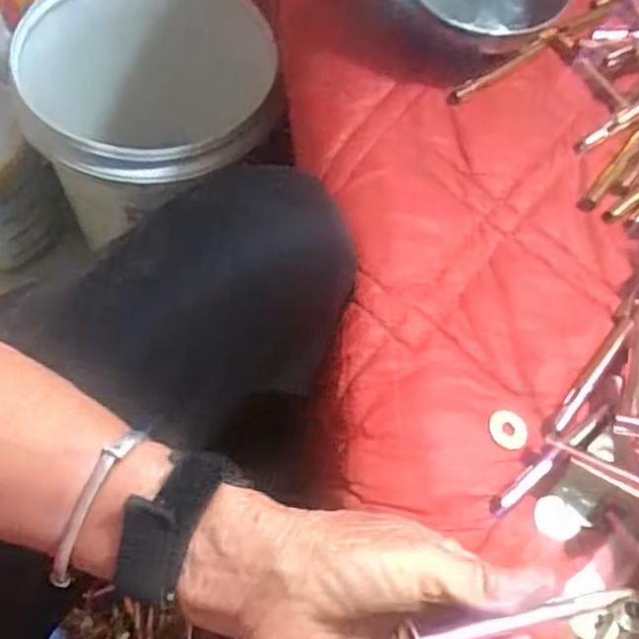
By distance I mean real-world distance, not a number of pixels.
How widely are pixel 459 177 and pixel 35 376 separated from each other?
0.923 feet

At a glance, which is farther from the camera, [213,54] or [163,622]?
[213,54]

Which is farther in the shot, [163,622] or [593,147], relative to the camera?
[163,622]

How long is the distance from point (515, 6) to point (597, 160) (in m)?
0.138

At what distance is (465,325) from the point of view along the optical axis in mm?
410

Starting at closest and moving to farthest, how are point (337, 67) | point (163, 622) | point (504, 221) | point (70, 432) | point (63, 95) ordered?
1. point (70, 432)
2. point (504, 221)
3. point (337, 67)
4. point (163, 622)
5. point (63, 95)

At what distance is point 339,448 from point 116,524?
134 millimetres

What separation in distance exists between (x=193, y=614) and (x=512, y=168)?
1.092 ft

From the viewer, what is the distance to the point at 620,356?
0.397m

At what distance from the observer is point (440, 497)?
1.168 feet

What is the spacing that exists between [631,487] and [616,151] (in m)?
0.236

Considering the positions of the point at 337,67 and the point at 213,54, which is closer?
the point at 337,67

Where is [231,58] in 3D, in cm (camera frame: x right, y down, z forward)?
(-10.0, -29.8, 83.2)

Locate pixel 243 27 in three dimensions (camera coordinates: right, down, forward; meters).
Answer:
(-0.085, -0.326, 0.814)

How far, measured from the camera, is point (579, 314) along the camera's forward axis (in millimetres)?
424

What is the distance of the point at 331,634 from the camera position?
28.1 centimetres

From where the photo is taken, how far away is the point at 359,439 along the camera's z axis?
0.372 m

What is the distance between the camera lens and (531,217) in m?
0.449

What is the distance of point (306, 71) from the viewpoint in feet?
1.680

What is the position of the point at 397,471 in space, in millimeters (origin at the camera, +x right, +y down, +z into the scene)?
(40, 79, 360)

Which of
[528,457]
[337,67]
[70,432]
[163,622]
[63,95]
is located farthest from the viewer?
[63,95]

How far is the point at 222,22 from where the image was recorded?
0.808 metres

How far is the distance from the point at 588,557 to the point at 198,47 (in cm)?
69.4
